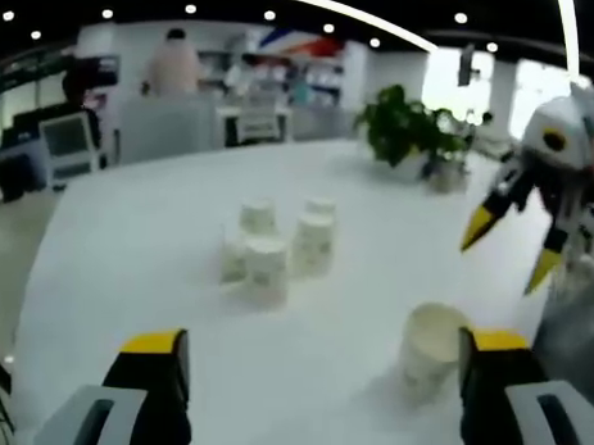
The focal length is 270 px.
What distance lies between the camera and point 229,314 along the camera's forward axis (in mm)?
329

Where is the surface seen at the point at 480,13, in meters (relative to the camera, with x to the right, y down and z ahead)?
(2.901, -3.417, 2.678)

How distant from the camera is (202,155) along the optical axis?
1.048 meters

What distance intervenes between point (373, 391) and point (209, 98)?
3.918 ft

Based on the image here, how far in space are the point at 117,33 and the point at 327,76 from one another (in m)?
4.502

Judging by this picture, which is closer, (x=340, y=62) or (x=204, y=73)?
(x=204, y=73)

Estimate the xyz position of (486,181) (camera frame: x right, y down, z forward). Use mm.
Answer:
(853, -183, 1010)

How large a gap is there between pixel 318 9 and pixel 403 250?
20.469 feet

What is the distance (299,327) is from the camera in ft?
1.045

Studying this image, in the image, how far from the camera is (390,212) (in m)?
0.639

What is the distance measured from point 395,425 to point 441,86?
619.1cm

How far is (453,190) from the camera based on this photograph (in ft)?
2.649

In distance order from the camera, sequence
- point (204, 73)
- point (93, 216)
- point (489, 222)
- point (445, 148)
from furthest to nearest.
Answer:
point (204, 73) > point (445, 148) > point (93, 216) > point (489, 222)

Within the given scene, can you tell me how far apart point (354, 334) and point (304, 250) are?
14.3 cm

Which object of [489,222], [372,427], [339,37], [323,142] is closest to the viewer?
[372,427]

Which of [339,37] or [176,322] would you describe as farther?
[339,37]

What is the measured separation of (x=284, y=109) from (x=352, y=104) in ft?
12.207

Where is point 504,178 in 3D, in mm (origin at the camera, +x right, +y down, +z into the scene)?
(212, -44, 218)

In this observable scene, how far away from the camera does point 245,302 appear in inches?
13.88

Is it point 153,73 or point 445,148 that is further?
point 153,73

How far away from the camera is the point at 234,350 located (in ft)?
0.918

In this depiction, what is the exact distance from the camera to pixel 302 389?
24.1cm

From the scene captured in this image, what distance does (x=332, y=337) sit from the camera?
304 millimetres
